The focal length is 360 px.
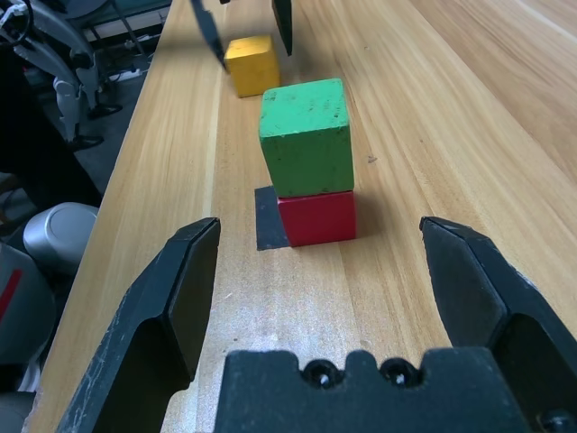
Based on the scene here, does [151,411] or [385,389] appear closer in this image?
[385,389]

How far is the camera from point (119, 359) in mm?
73

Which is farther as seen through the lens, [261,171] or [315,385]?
[261,171]

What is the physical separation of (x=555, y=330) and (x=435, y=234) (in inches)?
1.79

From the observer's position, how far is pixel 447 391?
0.186 ft

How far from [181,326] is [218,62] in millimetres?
373

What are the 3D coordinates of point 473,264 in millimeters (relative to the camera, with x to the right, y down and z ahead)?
(48, 12, 88)

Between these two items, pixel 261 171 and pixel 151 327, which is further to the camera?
pixel 261 171

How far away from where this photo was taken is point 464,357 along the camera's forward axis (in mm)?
62

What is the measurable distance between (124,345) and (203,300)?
31mm

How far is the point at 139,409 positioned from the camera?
0.077 metres

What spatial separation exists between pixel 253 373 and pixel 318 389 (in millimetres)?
11

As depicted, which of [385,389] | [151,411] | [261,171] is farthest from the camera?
[261,171]

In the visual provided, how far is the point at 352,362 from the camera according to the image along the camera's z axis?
6.2 centimetres

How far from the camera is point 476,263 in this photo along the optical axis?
3.46 inches

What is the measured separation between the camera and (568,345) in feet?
0.221

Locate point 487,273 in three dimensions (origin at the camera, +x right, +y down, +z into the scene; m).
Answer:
(0.049, 0.014, 0.084)

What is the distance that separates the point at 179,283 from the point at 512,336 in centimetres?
7.8

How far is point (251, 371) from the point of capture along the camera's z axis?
6.1 centimetres

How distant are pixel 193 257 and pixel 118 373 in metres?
0.035

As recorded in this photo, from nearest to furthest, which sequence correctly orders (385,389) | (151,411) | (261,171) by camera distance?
(385,389), (151,411), (261,171)

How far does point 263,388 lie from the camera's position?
2.31 inches

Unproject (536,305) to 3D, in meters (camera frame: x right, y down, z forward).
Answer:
(0.054, 0.019, 0.075)
